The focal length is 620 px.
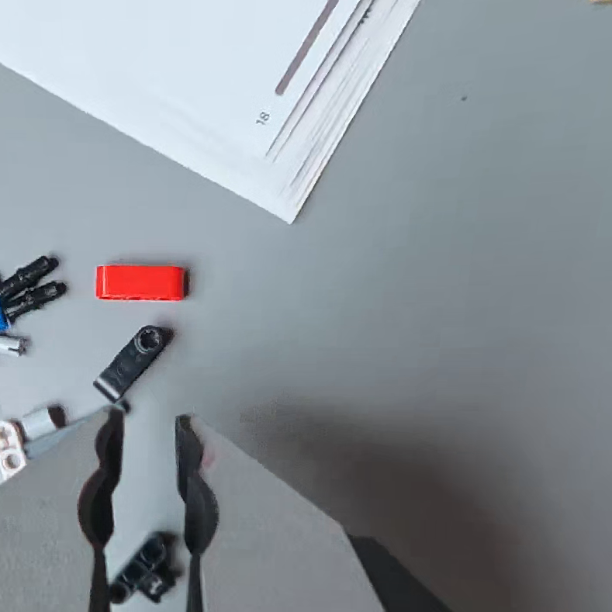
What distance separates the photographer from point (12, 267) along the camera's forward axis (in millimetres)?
168

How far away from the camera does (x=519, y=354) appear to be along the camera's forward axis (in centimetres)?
18.7

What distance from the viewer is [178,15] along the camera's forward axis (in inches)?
7.08

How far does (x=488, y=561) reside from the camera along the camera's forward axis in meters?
0.180

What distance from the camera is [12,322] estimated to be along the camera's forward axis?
0.539 ft

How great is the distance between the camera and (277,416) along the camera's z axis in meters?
0.175
